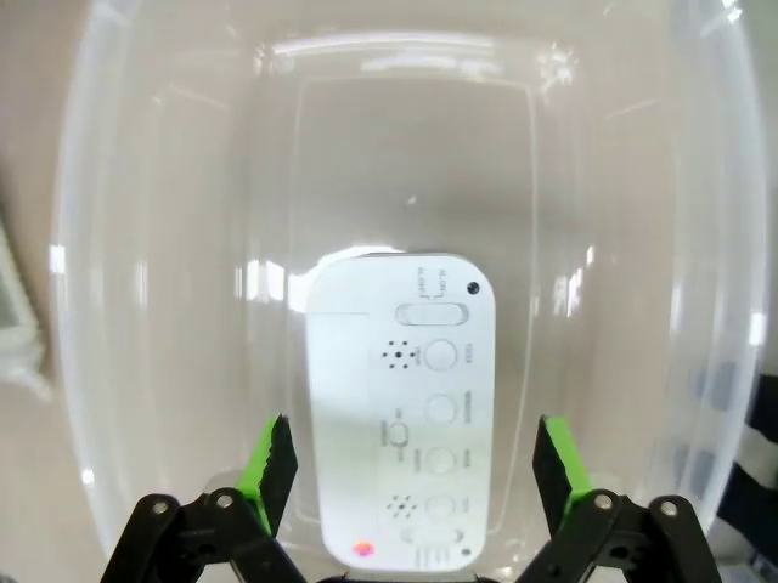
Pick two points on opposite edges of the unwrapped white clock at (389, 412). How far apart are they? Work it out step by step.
Physical size ≈ 6.9 cm
Opposite edges: (310, 412), (492, 412)
Size in pixels = 492 - 310 = 182 px
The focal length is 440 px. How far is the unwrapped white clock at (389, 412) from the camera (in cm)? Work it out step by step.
Distance = focal length * physical size / size in pixels = 440 * 6.9 / 182 = 16.7 cm
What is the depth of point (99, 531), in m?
0.24
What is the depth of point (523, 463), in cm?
21.0
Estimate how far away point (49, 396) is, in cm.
23.5
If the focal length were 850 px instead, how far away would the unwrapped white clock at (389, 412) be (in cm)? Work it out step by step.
Distance = focal length * physical size / size in pixels = 850 * 6.9 / 182 = 32.2 cm
